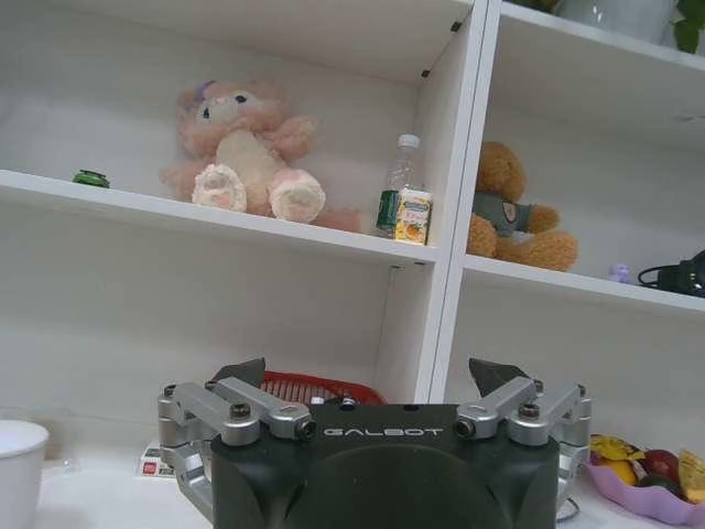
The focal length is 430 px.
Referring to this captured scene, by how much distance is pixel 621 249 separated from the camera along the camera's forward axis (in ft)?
2.802

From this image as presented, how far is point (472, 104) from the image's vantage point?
560mm

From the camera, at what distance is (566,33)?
23.00 inches

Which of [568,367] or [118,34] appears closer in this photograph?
[118,34]

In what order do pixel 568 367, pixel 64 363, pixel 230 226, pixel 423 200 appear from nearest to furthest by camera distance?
pixel 230 226, pixel 423 200, pixel 64 363, pixel 568 367

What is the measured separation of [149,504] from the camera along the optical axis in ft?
1.579

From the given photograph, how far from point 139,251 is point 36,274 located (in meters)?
0.163

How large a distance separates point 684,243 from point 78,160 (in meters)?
1.159

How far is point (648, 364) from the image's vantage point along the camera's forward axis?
0.853 meters

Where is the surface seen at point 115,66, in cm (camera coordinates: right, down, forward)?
(-39.2, -34.1, 72.0)

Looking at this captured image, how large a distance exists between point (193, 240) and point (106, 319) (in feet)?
0.628

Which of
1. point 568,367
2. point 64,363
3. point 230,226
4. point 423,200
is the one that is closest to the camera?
point 230,226

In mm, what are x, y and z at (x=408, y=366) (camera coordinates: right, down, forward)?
(84, 134, 587)

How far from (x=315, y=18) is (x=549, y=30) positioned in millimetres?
332

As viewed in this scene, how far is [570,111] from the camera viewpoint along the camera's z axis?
31.27 inches

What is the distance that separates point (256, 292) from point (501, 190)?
17.75 inches

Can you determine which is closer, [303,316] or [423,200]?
[423,200]

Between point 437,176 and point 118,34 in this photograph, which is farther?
point 118,34

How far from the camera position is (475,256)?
0.556m

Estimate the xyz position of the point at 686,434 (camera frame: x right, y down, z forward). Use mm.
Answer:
(689, 338, 863)

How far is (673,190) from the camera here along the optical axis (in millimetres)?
873

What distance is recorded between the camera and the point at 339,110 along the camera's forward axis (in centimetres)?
77.5

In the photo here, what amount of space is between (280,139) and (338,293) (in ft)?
0.920
